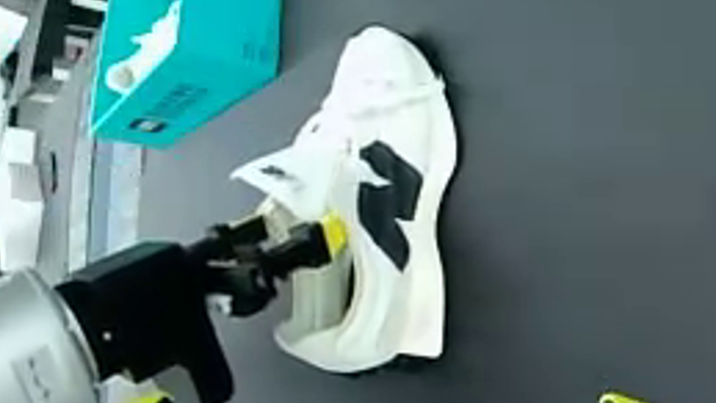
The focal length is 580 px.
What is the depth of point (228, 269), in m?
0.33
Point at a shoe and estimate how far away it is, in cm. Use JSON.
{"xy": [366, 169], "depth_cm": 43.4}
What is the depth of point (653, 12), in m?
0.35
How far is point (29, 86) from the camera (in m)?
3.25
